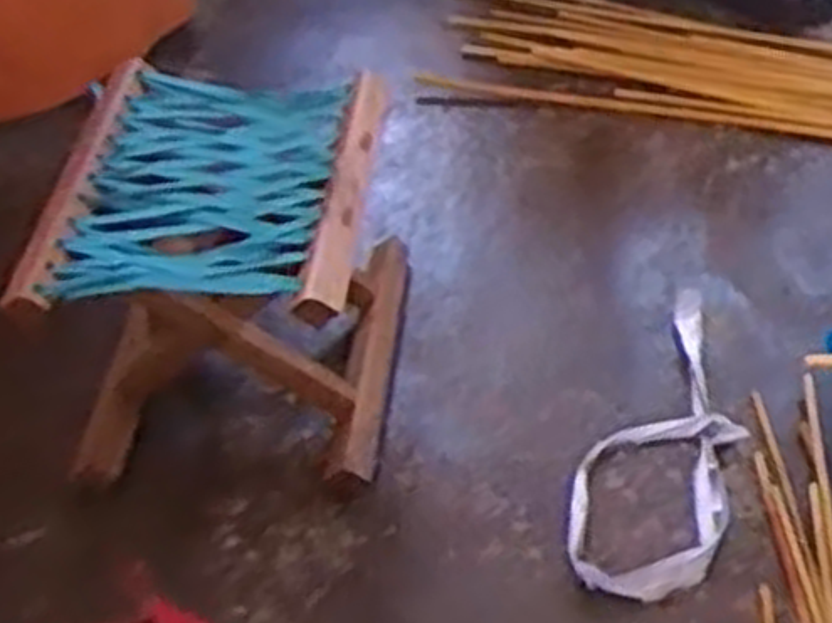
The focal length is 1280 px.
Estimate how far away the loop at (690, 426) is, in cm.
115.0
